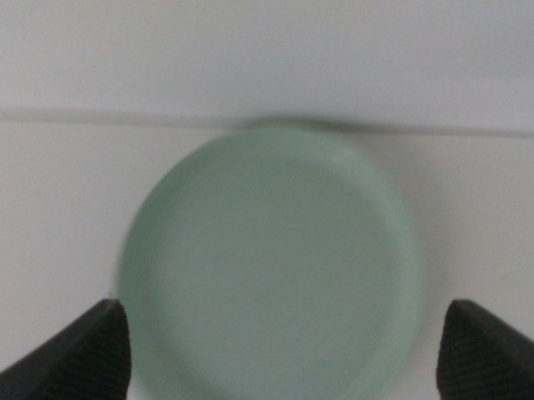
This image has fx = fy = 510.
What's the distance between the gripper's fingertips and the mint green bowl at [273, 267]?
The mint green bowl at [273, 267] is 19.2 cm away.
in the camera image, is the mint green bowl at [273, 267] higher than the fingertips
Yes.
